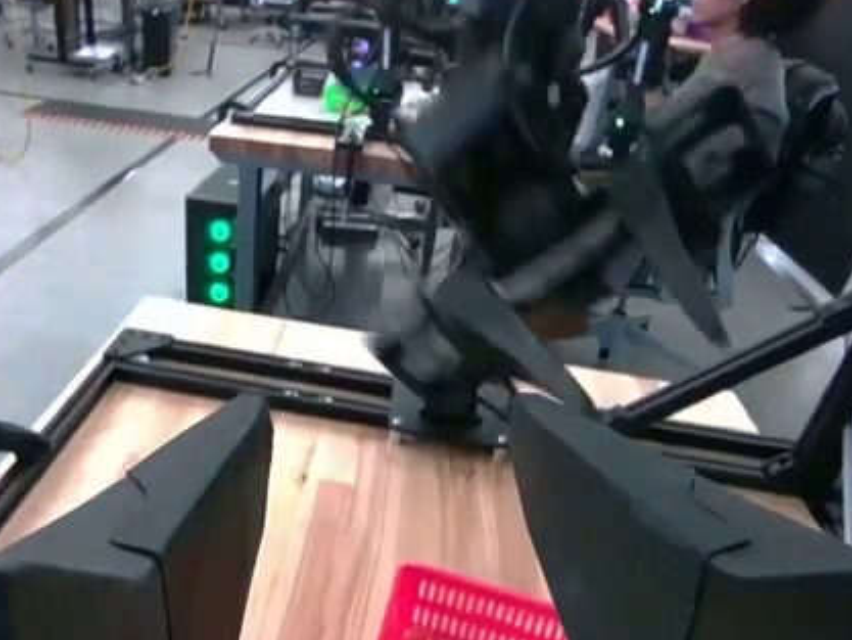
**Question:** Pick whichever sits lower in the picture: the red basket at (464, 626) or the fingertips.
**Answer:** the red basket at (464, 626)

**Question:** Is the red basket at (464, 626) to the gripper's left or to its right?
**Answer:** right

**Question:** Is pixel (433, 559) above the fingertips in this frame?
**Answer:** no

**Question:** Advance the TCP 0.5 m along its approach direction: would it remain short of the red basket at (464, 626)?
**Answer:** no

